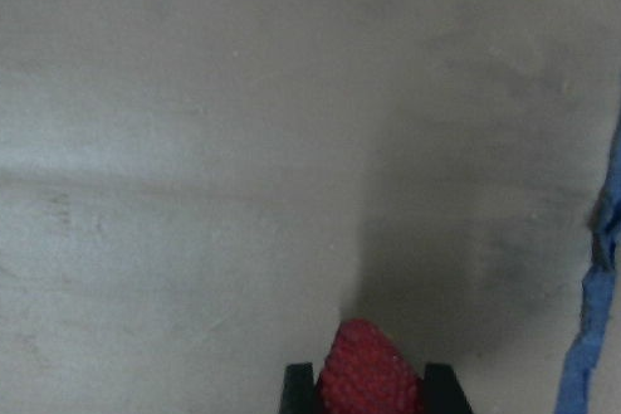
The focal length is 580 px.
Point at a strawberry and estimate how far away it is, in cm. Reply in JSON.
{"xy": [368, 410], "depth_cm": 13.7}
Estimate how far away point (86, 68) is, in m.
0.155
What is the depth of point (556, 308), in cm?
16.9
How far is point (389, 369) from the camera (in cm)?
14.6
